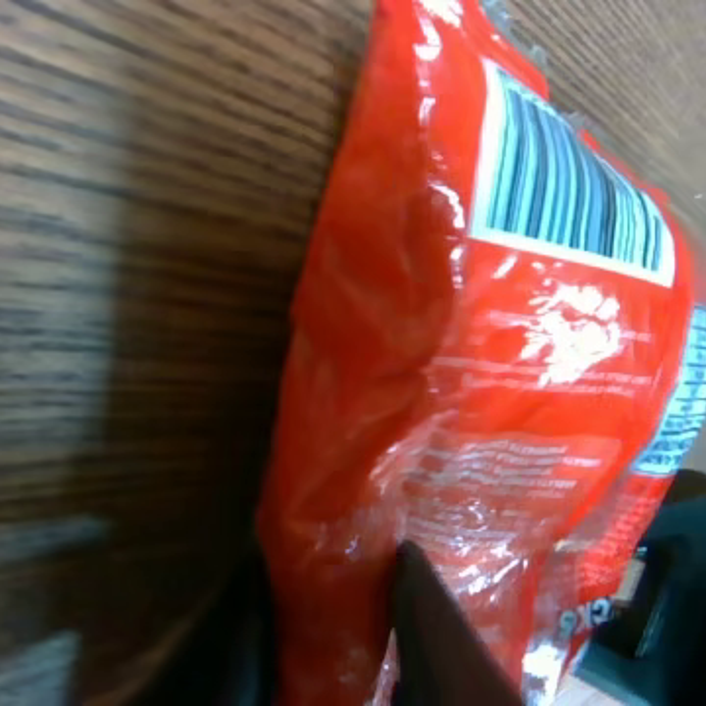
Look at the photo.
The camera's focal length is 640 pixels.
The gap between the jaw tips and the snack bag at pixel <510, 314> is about 2 in.
